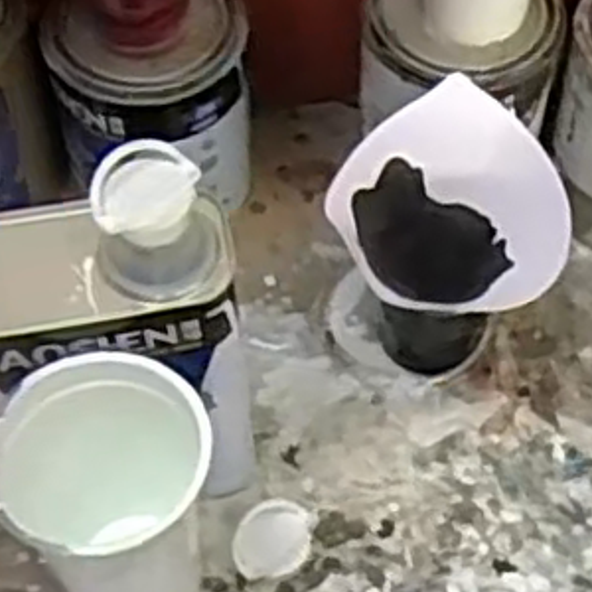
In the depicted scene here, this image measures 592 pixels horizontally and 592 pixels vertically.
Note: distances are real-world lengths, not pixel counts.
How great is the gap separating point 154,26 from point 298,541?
10.47 inches

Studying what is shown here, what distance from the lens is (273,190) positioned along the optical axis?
2.505 ft

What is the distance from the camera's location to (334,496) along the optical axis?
63.8 cm

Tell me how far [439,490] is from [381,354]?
8.4 cm

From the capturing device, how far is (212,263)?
51.2 centimetres

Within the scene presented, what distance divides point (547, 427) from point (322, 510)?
0.426ft

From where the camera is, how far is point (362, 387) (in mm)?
673

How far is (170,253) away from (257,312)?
22.0 cm

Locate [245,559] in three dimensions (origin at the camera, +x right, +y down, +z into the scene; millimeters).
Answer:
(-24, 129, 604)

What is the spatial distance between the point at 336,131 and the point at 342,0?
0.090 m

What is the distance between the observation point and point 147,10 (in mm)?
617

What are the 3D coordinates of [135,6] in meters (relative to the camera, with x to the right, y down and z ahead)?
(-0.079, -0.143, 0.617)

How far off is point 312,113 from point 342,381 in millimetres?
196

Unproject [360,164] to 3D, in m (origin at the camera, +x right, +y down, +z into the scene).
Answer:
(0.032, -0.066, 0.623)

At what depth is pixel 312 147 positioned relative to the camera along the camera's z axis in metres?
0.772

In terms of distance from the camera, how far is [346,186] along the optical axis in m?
0.615

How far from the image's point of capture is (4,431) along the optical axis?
49.2 cm

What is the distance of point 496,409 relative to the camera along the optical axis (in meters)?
0.667
